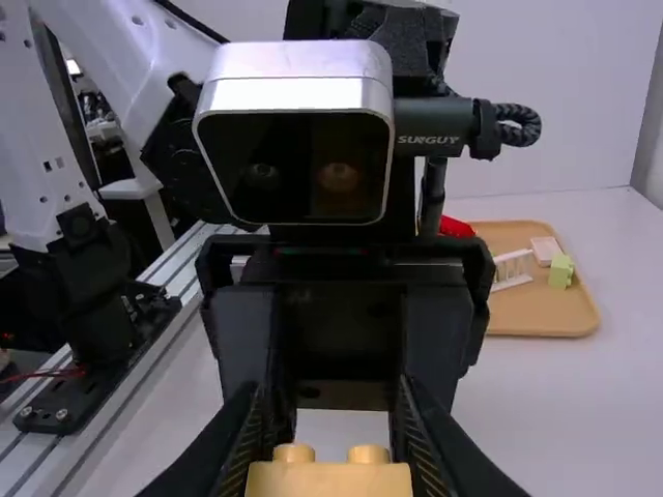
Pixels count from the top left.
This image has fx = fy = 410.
farthest of the spot at pixel (266, 356) and the block at (327, 480):
the spot at pixel (266, 356)
farthest of the spot at pixel (608, 472) and the spot at pixel (500, 45):
the spot at pixel (500, 45)
farthest of the spot at pixel (198, 445) and the spot at pixel (99, 241):
the spot at pixel (99, 241)
farthest of the spot at pixel (77, 467) and the spot at pixel (180, 137):
the spot at pixel (77, 467)
